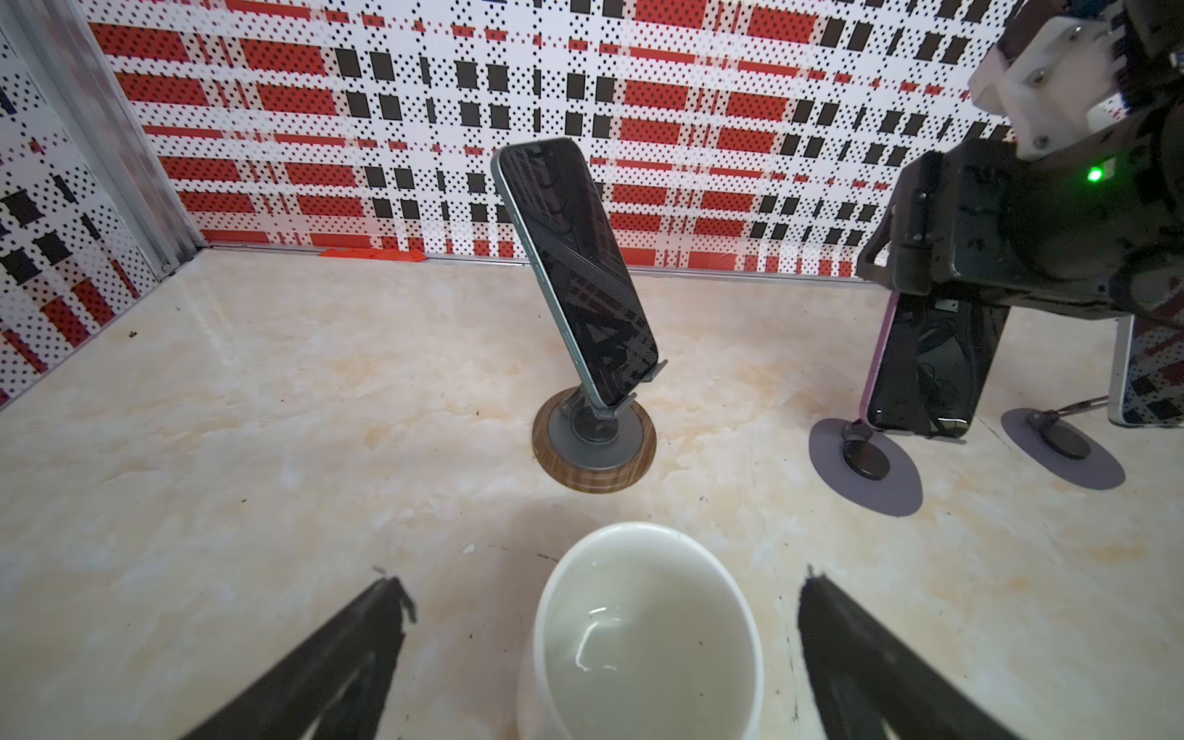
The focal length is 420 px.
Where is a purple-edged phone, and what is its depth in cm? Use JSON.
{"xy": [930, 365], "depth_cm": 26.1}
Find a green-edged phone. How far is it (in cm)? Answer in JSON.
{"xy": [577, 269], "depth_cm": 24.1}
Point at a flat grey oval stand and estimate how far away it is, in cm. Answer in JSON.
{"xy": [863, 465], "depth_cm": 32.1}
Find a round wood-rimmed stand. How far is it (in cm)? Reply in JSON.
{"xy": [593, 449], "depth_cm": 29.6}
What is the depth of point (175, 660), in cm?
19.7
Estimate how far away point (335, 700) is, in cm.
7.4
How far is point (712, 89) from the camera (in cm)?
44.6
